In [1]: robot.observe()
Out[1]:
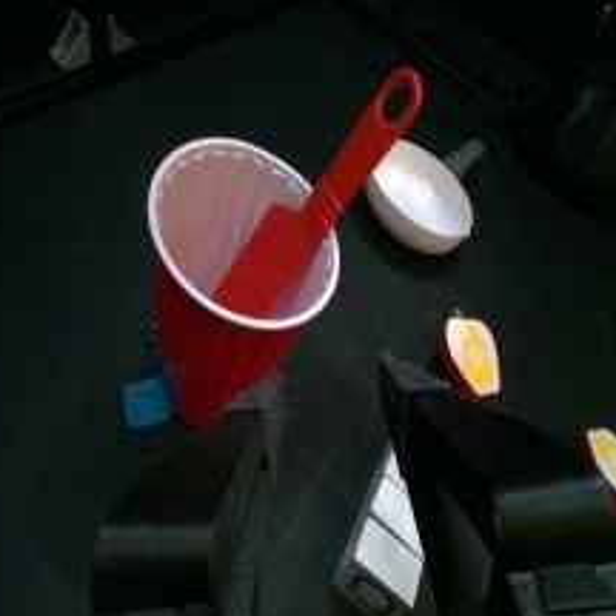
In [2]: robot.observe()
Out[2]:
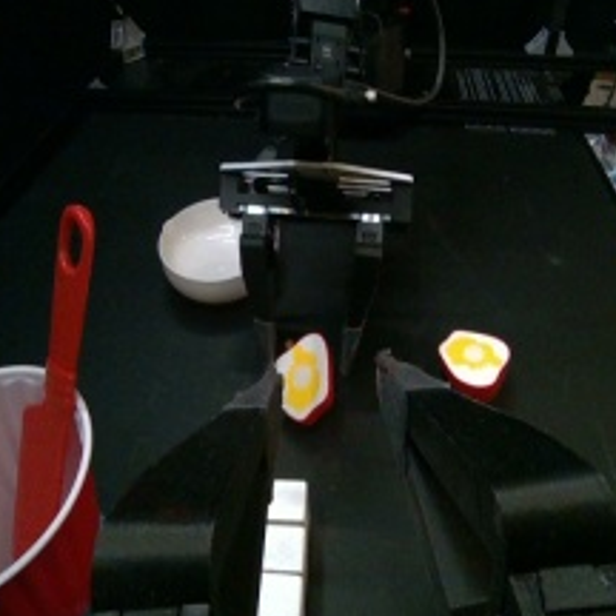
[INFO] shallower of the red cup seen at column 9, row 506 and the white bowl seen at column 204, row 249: the red cup
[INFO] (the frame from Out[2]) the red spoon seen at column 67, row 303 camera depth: 24 cm
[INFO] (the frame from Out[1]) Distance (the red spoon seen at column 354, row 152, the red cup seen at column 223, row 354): 11 cm
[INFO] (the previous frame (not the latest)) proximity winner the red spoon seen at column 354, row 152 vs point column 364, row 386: the red spoon seen at column 354, row 152
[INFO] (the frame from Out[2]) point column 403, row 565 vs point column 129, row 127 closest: point column 403, row 565
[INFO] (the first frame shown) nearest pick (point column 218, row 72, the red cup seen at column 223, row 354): the red cup seen at column 223, row 354
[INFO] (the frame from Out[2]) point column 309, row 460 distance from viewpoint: 37 cm
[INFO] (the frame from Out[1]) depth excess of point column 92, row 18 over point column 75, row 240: 10 cm
